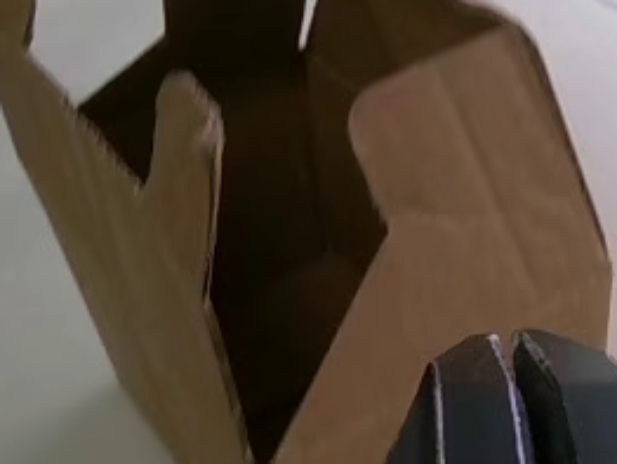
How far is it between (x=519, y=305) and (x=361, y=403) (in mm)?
31

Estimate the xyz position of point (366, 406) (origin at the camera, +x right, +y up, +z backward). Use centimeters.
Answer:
(0.9, -2.5, -13.5)

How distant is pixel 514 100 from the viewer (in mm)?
148

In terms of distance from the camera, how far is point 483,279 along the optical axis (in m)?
0.14

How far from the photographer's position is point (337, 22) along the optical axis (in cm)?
19.5

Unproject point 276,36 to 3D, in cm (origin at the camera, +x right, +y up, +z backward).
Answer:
(-0.6, 4.0, -20.1)

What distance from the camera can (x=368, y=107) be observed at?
138 millimetres

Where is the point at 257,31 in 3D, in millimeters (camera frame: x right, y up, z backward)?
(-10, 41, -199)

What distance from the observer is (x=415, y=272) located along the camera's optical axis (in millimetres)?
135

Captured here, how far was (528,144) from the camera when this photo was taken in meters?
0.15

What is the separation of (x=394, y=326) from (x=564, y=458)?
2.64 inches

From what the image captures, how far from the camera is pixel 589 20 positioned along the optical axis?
32.1cm

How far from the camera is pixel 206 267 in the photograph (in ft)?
0.42

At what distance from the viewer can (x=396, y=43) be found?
0.18 metres
